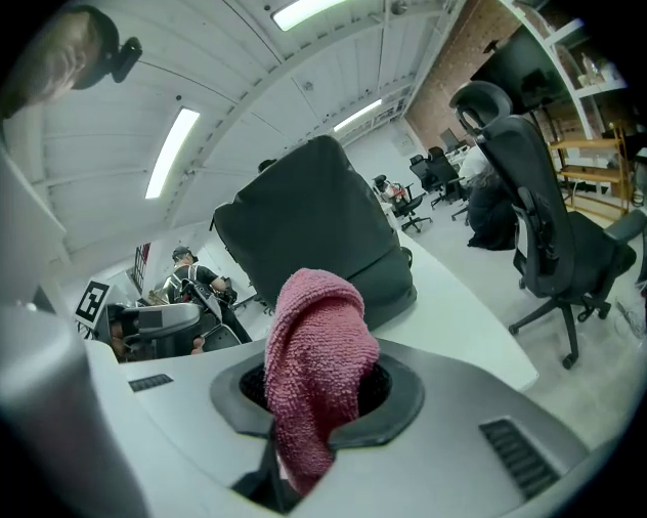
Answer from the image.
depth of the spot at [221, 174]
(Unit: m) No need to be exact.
2.49 meters

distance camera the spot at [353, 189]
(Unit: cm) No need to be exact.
25 centimeters

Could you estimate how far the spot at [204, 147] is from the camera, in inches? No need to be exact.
63 inches

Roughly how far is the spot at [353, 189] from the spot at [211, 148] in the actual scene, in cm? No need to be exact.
254 centimeters

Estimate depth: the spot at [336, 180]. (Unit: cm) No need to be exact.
24 centimeters

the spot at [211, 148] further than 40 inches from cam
yes

